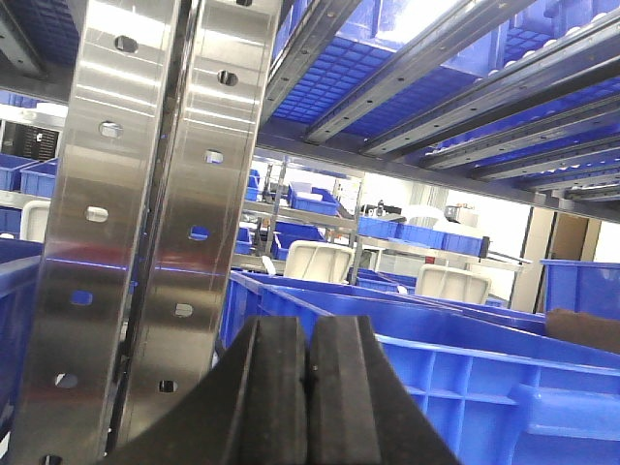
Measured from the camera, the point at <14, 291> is 230 millimeters away.
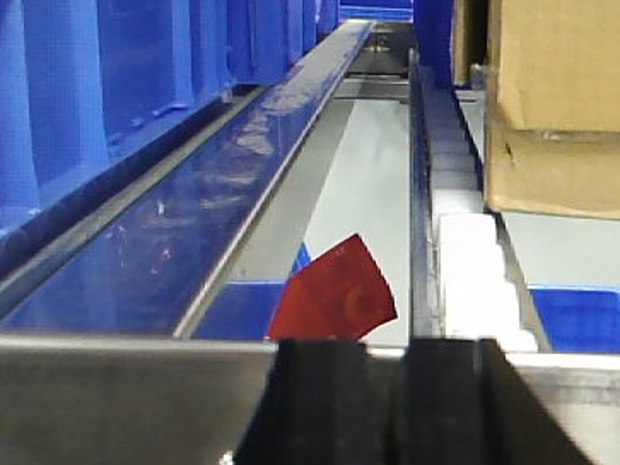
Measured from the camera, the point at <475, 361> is 106 millimeters away.
